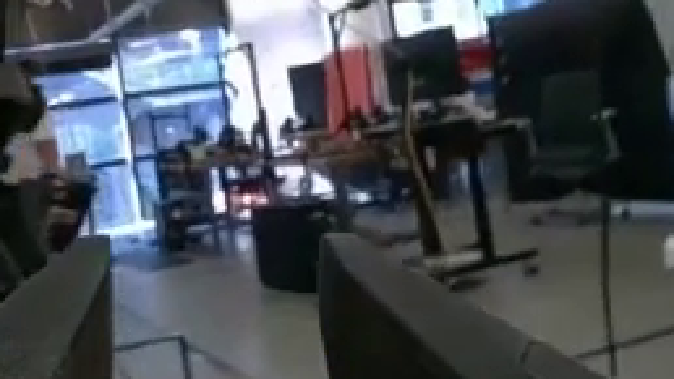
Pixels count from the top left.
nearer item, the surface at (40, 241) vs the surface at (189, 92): the surface at (40, 241)
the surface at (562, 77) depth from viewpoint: 4.91 m
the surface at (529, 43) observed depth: 5.10 m
